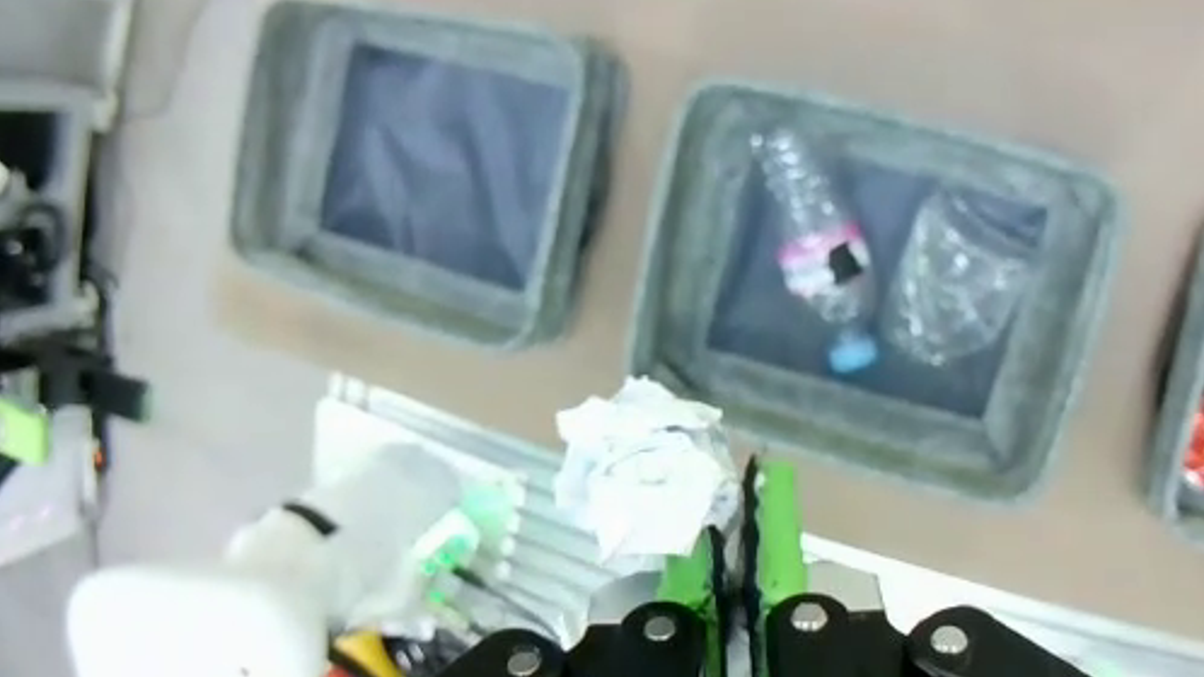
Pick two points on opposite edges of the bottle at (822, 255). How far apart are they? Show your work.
Real span ≈ 16.9 cm
Edges: (779, 126), (860, 369)
Apparent span = √((860 - 779)² + (369 - 126)²) = 256 px
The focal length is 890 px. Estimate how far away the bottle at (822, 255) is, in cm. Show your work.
Distance = focal length × real span / apparent span = 890 × 16.9 / 256 = 58.8 cm
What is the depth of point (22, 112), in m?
1.59
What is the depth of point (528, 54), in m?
0.64
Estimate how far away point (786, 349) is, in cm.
62.8
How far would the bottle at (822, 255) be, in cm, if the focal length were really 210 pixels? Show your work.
Distance = focal length × real span / apparent span = 210 × 16.9 / 256 = 13.9 cm
